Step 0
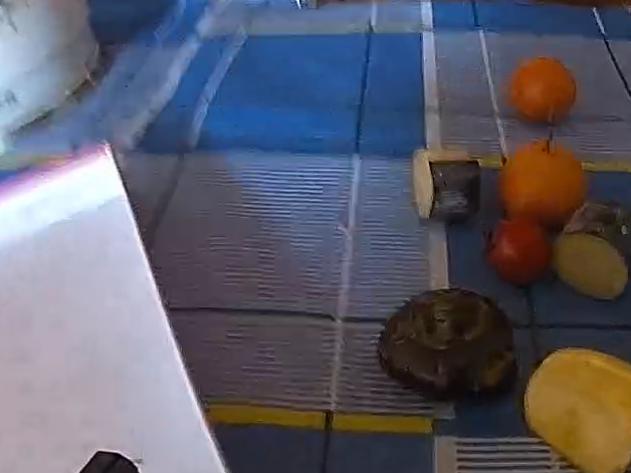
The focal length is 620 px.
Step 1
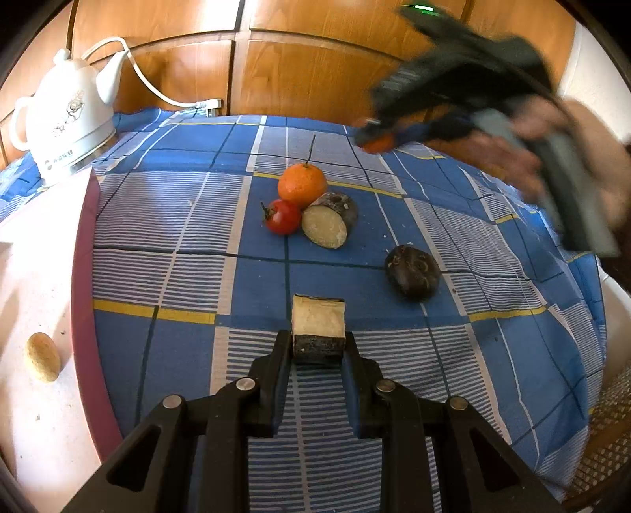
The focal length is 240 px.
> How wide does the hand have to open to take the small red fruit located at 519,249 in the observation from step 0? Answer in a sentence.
The true width of the small red fruit located at 519,249 in the observation from step 0 is 3 cm.
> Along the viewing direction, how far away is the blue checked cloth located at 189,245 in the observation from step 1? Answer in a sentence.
The blue checked cloth located at 189,245 in the observation from step 1 lies at roughly 15 cm from the camera.
